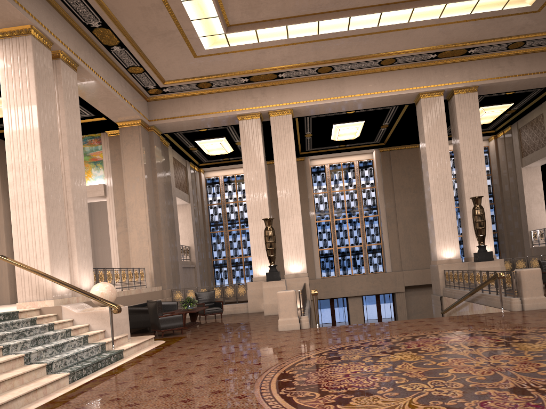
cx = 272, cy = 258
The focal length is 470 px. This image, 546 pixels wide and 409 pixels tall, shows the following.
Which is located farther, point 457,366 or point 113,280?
point 113,280

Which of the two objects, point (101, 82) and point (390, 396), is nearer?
point (390, 396)

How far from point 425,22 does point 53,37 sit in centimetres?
899

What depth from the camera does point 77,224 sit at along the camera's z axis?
33.0ft

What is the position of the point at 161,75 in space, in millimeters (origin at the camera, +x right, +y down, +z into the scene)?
(-3303, -5402, 13891)

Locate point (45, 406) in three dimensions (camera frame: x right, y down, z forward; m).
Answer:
(-2.48, 1.62, 5.13)

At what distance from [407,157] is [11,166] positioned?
1682cm

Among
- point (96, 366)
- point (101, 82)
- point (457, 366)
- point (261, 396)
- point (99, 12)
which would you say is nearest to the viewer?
point (261, 396)

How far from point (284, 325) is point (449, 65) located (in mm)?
10233

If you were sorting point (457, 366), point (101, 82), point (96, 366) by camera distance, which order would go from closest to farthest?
point (457, 366) < point (96, 366) < point (101, 82)

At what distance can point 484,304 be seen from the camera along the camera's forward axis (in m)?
10.8

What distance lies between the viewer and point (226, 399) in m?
4.71

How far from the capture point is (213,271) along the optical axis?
74.1 feet

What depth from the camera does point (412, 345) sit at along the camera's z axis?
22.1ft

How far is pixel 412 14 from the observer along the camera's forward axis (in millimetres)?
11734

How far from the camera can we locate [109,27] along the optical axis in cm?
1089

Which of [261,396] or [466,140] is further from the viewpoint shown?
[466,140]

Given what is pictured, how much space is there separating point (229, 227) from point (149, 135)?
25.8 feet

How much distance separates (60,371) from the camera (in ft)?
21.0

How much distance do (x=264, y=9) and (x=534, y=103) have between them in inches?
450

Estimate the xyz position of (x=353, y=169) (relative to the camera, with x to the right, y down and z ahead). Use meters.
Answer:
(3.81, -4.19, 22.15)

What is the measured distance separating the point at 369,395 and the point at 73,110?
9227 mm

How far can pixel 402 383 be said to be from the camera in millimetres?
4715
